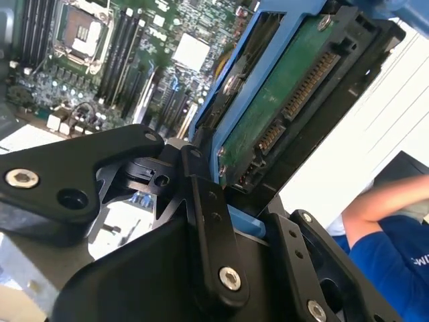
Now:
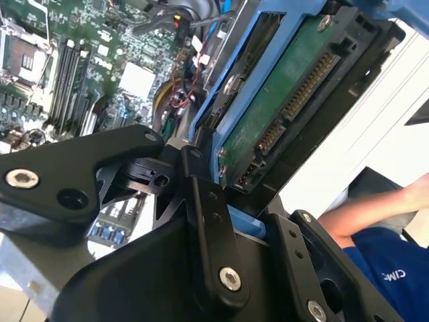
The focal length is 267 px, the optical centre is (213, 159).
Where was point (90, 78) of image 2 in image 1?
[143, 49]
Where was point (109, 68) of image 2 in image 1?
[163, 39]
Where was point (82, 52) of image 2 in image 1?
[140, 21]
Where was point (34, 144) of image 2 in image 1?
[81, 119]
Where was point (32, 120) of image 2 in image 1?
[81, 94]
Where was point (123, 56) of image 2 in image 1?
[179, 26]
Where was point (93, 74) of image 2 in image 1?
[146, 45]
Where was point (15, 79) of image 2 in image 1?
[68, 51]
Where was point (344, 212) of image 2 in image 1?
[371, 197]
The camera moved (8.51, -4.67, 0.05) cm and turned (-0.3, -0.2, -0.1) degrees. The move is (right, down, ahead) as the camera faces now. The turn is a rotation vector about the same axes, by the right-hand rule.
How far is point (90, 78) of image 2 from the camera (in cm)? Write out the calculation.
In image 1: (143, 49)
Lens distortion: small
Corrected for the turn = (143, 49) rotated by (0.3, 0.2, 0.1) degrees = (144, 47)
Disparity in x = 144 - 90 = 54 px
Pixels from centre = 144 - 213 = -69 px
Depth = (focal length * move right - pixels from centre * move ahead) / disparity = (267 * 8.51 - (-69) * 0.05) / 54 = (2272.17 - (-3.45)) / 54 = 2275.62 / 54 = 42.1 cm
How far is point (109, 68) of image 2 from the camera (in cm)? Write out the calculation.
In image 1: (163, 39)
Lens distortion: small
Corrected for the turn = (163, 39) rotated by (0.3, 0.2, 0.1) degrees = (164, 37)
Disparity in x = 164 - 109 = 55 px
Pixels from centre = 164 - 213 = -49 px
Depth = (focal length * move right - pixels from centre * move ahead) / disparity = (267 * 8.51 - (-49) * 0.05) / 55 = (2272.17 - (-2.45)) / 55 = 2274.62 / 55 = 41.4 cm
